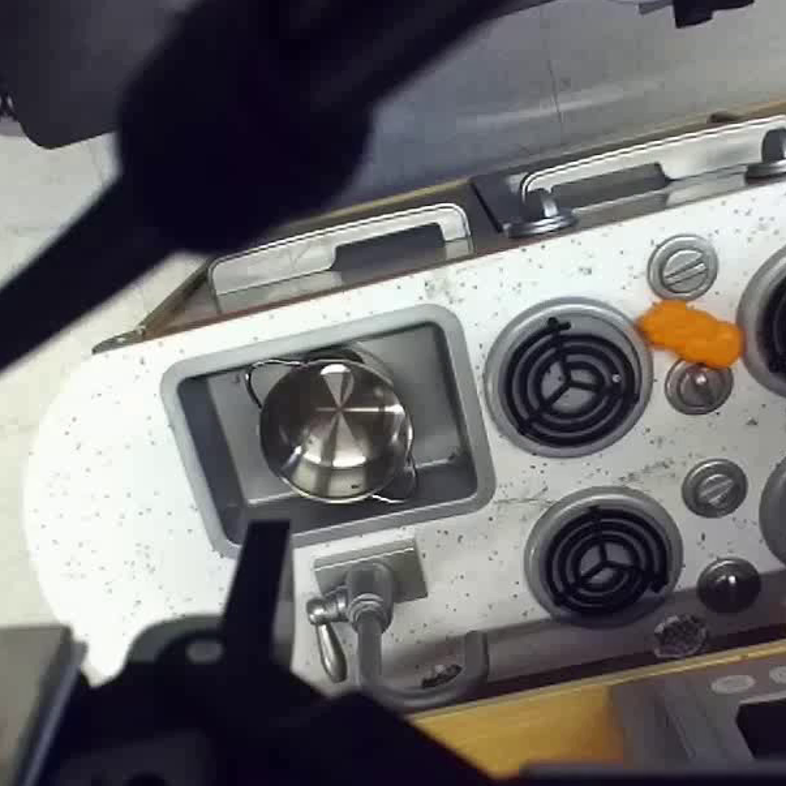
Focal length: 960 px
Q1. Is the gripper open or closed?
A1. The gripper looks open, with its dark fingers spread apart.

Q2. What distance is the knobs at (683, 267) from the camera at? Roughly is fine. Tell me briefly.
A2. 74 cm from the camera.

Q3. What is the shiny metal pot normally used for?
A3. It is normally used for cooking food.

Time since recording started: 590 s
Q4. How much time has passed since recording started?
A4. 590 seconds have passed since recording started.

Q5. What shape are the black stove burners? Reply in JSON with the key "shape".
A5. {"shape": "round"}

